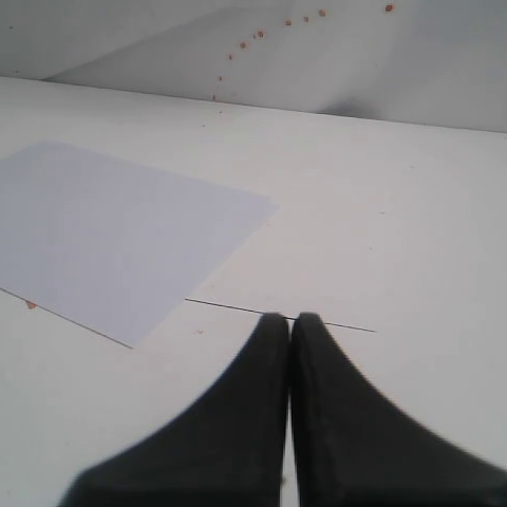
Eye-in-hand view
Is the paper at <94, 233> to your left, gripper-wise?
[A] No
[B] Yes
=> [B] Yes
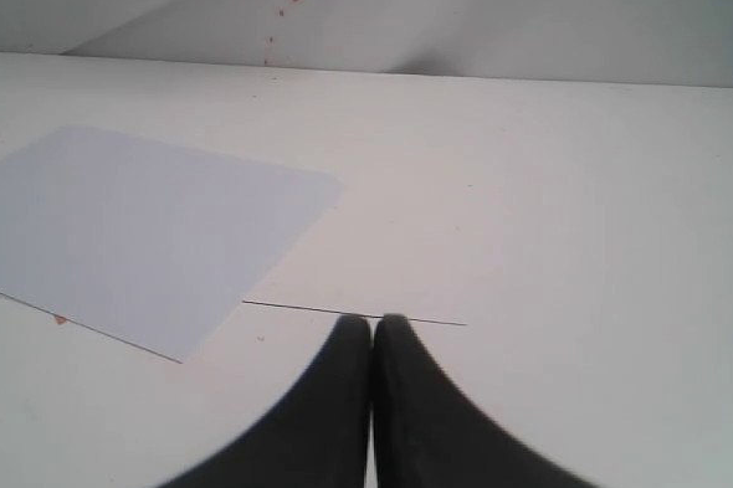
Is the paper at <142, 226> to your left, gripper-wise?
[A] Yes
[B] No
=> [A] Yes
